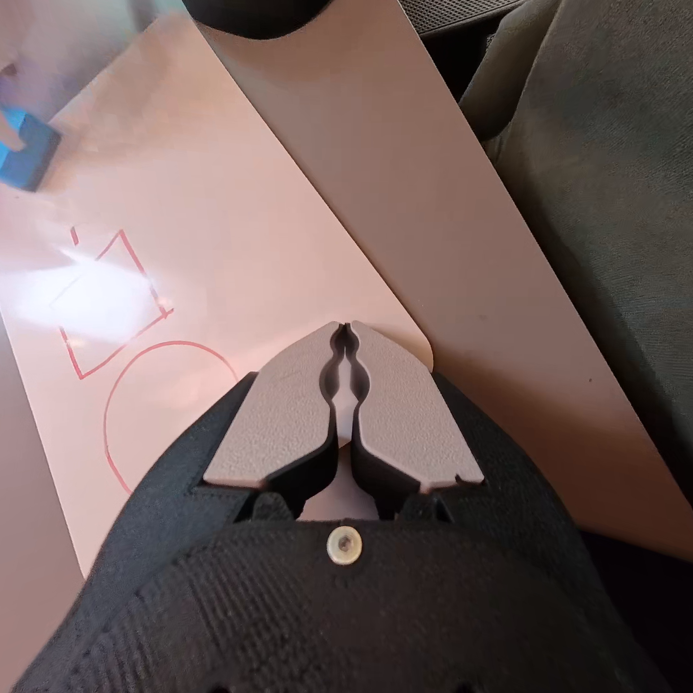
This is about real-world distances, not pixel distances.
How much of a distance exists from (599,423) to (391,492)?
0.347 ft

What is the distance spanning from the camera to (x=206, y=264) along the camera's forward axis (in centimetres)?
17.5

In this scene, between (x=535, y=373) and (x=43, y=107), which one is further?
(x=43, y=107)

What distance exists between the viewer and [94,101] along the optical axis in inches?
8.52

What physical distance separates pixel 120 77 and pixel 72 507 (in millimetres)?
297

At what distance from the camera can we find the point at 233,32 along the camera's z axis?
0.19m

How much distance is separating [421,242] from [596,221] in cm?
7.0

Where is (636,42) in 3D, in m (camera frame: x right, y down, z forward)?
(0.095, -0.100, 0.095)

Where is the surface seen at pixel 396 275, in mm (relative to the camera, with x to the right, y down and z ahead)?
(26, -36, 148)

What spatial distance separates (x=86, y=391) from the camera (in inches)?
7.20

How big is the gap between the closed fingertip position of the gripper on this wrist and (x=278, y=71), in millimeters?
172

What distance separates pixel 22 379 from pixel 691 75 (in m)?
0.36

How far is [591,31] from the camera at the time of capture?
0.349 feet

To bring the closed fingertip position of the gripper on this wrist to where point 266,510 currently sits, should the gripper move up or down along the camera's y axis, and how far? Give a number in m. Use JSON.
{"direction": "down", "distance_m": 0.042}

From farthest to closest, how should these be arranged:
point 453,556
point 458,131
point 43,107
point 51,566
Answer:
1. point 43,107
2. point 51,566
3. point 458,131
4. point 453,556

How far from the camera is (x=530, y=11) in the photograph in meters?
0.17

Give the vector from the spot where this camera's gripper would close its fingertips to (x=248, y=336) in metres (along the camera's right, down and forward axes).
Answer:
(-0.054, 0.003, 0.017)

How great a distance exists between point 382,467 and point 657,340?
0.12m

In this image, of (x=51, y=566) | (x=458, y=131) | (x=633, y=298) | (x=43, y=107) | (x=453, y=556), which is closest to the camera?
(x=453, y=556)

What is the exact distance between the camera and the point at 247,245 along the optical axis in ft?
0.56

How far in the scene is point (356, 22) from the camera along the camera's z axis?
0.17m

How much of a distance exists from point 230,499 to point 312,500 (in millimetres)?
93

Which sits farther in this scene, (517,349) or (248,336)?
(248,336)

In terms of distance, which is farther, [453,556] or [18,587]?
[18,587]

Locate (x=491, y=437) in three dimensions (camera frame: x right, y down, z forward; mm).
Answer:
(37, 23, 74)

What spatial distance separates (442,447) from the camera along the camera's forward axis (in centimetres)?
7.2

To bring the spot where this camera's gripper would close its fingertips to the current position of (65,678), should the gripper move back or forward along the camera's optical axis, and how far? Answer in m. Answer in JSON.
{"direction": "back", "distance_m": 0.107}
